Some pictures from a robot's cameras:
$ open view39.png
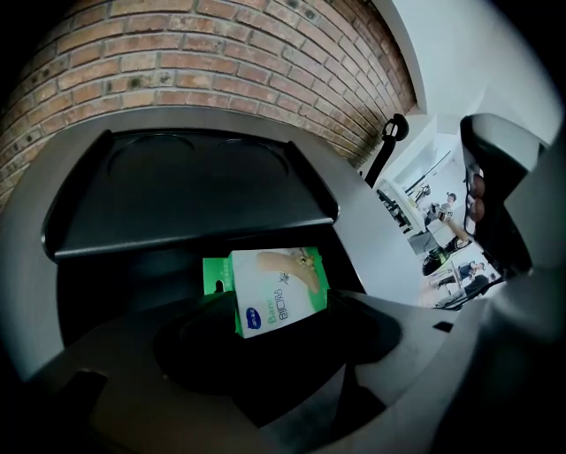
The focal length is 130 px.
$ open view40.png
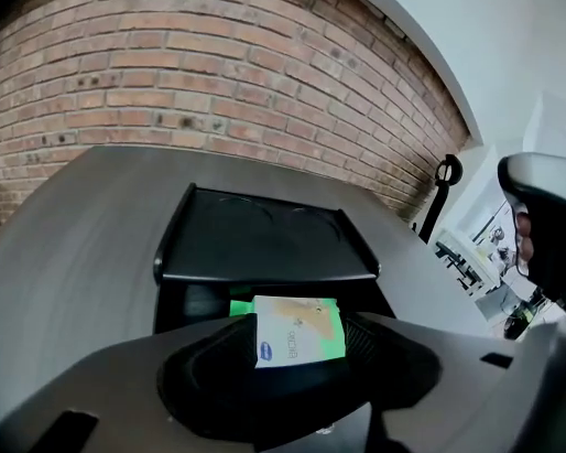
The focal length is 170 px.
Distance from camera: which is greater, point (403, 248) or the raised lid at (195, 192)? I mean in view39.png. Point (403, 248).
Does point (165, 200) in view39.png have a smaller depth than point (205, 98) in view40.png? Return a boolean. True
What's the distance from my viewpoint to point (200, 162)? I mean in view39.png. 102 millimetres.
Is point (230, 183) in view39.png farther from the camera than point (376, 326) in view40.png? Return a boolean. True
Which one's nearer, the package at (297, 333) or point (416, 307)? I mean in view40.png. The package at (297, 333).
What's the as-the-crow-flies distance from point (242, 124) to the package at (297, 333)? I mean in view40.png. 576 millimetres.
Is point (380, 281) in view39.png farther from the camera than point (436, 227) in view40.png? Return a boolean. False
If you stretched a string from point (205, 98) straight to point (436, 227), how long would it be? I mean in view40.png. 1486 millimetres.
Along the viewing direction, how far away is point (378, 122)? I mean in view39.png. 674 millimetres.
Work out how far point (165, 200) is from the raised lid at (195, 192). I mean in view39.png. 22 millimetres.
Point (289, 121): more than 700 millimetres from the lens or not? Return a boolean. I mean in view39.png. False
